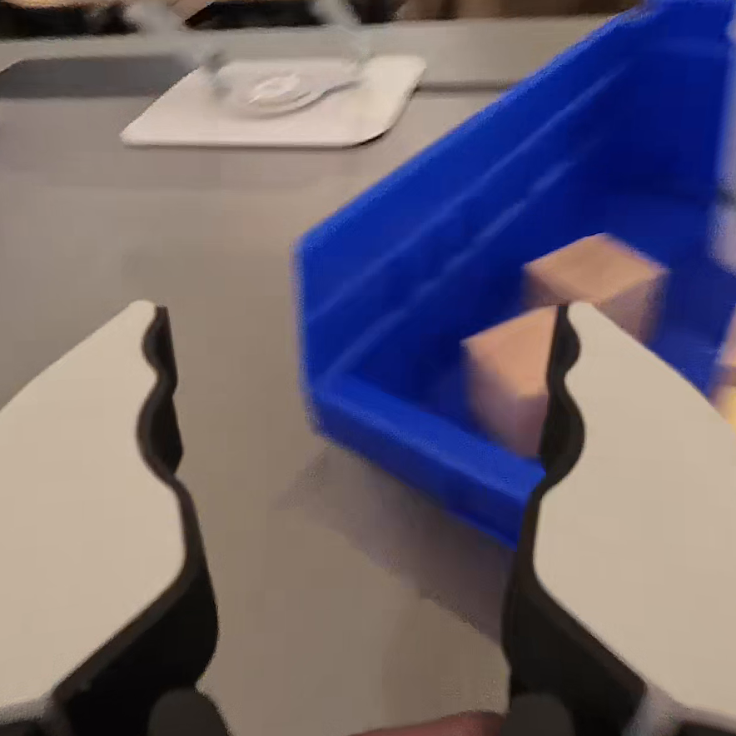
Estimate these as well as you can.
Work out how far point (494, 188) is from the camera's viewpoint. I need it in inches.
It's roughly 11.4 in from the lens.

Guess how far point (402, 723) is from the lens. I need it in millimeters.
Close to 205 mm.

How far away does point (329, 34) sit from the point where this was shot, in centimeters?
Point (329, 34) sits about 68.7 cm away.

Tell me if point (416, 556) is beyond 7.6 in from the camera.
yes

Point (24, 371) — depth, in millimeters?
Estimated at 349 mm.

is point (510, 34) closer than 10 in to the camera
no

